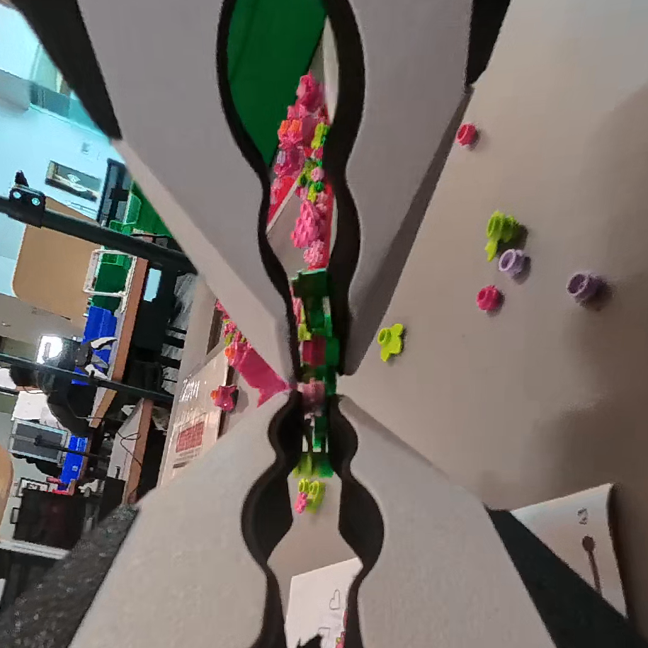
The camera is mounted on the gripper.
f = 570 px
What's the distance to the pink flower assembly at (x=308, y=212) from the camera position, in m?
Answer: 0.327 m
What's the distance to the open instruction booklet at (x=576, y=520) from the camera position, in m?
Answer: 0.126 m
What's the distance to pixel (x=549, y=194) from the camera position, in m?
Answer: 0.181 m
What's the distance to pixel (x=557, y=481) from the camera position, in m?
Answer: 0.136 m
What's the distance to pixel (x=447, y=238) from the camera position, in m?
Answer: 0.225 m
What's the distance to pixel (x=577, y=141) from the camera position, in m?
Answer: 0.178 m
